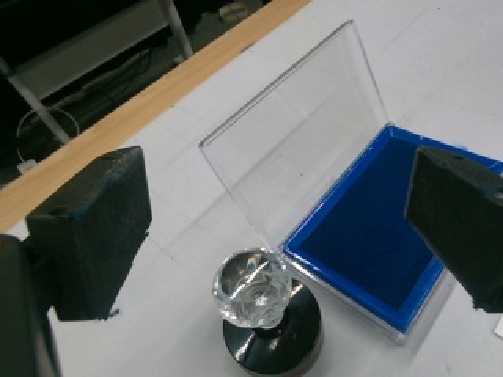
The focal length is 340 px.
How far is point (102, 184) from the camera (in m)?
0.077
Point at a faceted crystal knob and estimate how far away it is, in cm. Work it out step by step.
Location: (252, 280)
Edges: (212, 288), (291, 288)
Span in the image = 291 - 212 = 79 px
Physical span: about 3.3 cm
Depth = focal length * physical span / span in the image = 340 * 3.3 / 79 = 14.2 cm
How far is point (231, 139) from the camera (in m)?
0.186
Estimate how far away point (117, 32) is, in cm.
154.9
